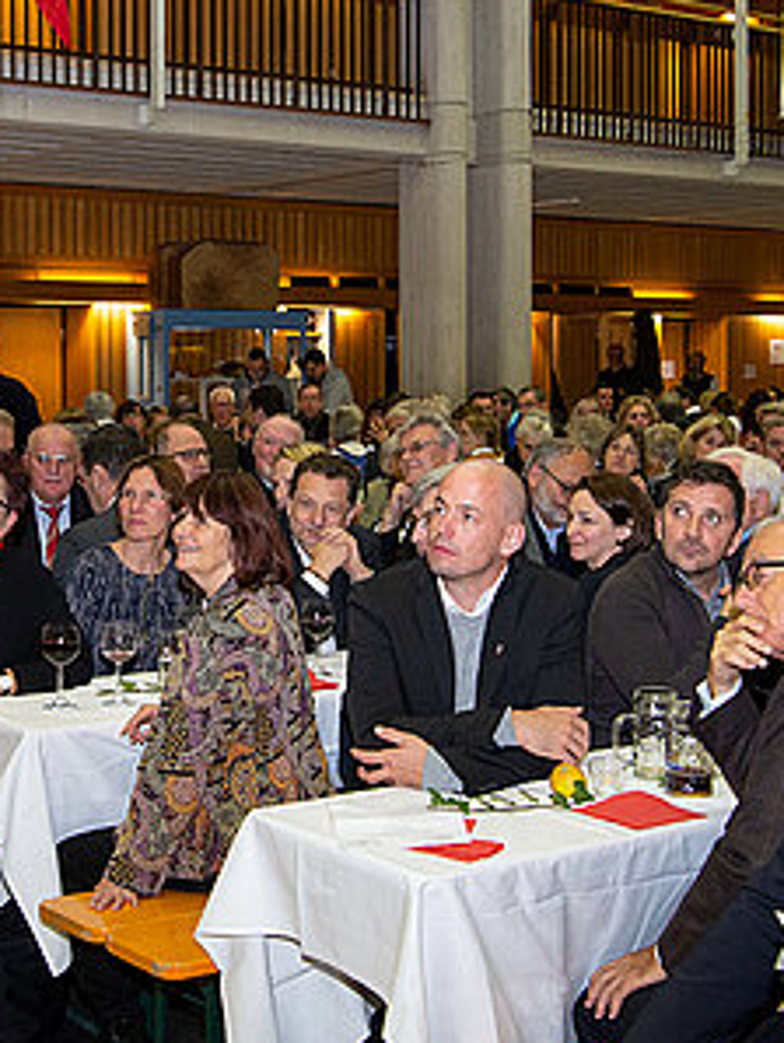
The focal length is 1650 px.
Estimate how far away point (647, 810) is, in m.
3.62
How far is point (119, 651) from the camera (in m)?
4.80
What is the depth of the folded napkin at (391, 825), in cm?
349.6
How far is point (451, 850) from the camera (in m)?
3.32
